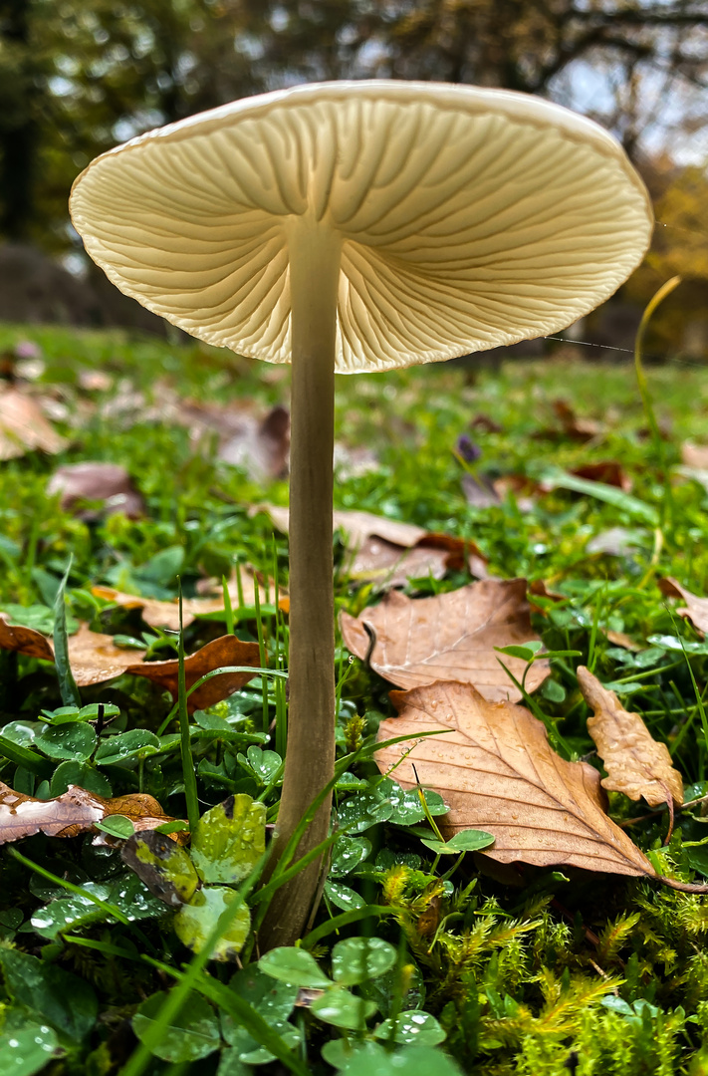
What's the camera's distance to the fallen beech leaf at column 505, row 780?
0.152 metres.

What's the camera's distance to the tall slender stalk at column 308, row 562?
0.139 metres.

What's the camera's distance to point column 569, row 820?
0.145 metres.

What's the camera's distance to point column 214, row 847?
0.130 metres.

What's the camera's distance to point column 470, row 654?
0.193 metres.

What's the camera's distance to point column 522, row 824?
0.144 metres.

